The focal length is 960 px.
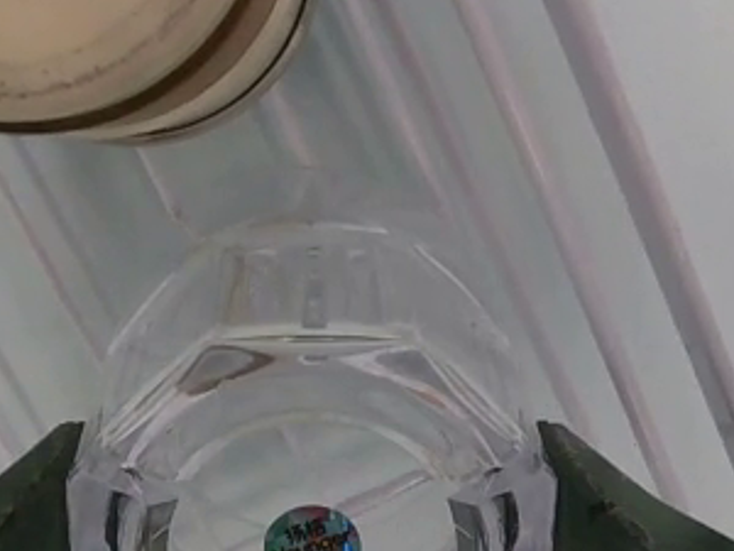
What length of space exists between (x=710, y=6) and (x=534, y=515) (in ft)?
0.470

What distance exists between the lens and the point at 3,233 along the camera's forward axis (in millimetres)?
222

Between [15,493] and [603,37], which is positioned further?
[603,37]

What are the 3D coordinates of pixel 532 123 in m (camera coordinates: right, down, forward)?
(0.037, -0.034, 0.222)

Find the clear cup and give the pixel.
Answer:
(314, 544)

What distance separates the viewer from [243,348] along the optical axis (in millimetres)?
120

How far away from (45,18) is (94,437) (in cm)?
5.5

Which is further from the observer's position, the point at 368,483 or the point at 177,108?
the point at 177,108

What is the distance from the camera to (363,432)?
12.1cm

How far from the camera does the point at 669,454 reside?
23.6cm

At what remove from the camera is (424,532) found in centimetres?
12.5

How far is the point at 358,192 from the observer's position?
22.3 cm

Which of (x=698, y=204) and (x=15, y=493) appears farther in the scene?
(x=698, y=204)

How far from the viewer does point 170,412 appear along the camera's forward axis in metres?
0.123

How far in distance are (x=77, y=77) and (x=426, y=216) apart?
12.1cm

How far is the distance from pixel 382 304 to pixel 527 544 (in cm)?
3.7

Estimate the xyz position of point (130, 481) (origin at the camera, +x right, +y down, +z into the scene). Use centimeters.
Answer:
(-3.2, 2.8, 12.6)

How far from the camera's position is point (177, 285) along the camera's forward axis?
22.3 centimetres
